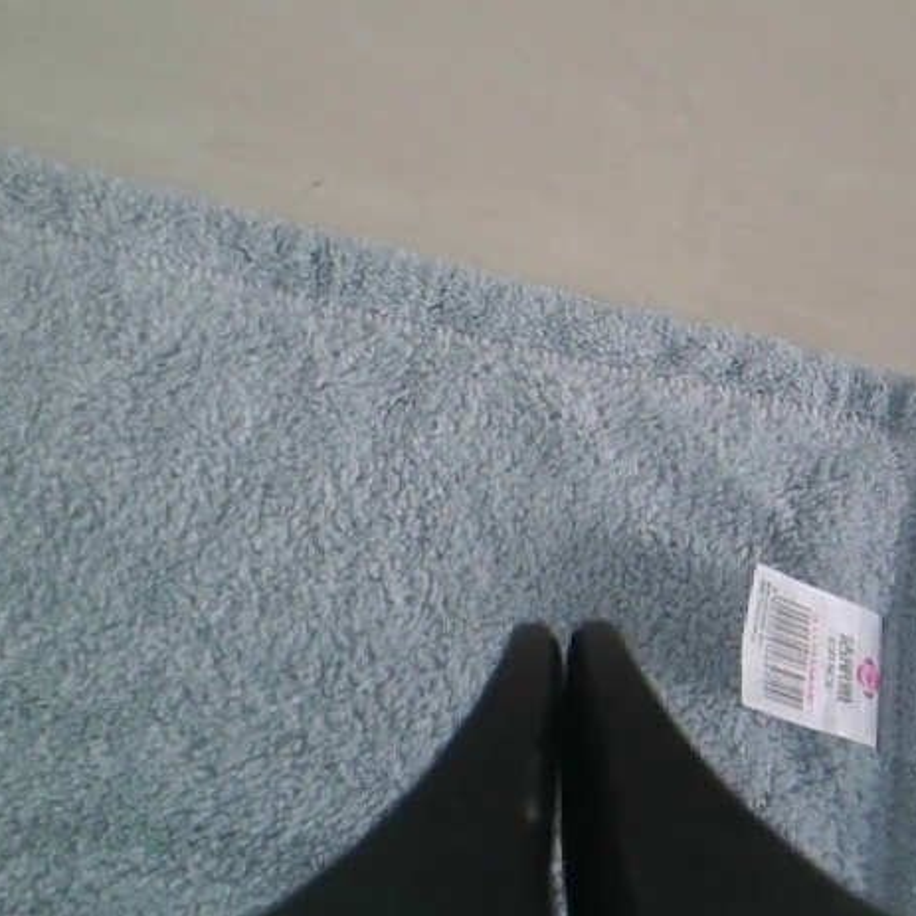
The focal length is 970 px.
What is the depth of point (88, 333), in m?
0.227
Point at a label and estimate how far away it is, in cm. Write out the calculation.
Position in the image: (814, 655)
Edge pixels: (795, 723), (834, 594)
Span in the image = √((834 - 795)² + (723 - 594)²) = 135 px
True span ≈ 3.1 cm
Depth = focal length · true span / span in the image = 970 · 3.1 / 135 = 22.3 cm
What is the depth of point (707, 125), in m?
0.275
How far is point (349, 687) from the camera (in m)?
0.209
